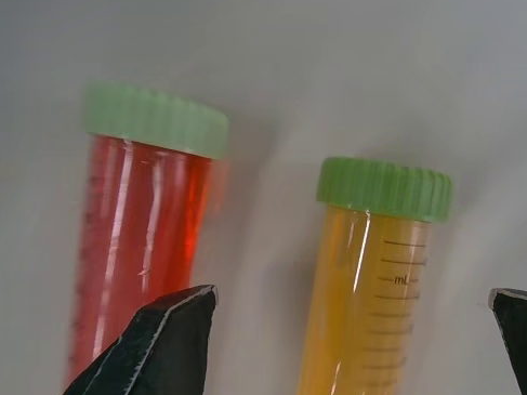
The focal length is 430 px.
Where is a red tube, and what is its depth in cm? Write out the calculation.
Location: (137, 241)
Edges: (81, 232), (197, 238)
Span in pixels = √((197 − 81)² + (238 − 232)²) = 116 px
Actual span ≈ 3.0 cm
Distance = focal length × actual span ÷ span in pixels = 430 × 3.0 ÷ 116 = 11.1 cm
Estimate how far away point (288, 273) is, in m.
0.133
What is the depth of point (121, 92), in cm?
10.4
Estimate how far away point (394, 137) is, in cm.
13.0
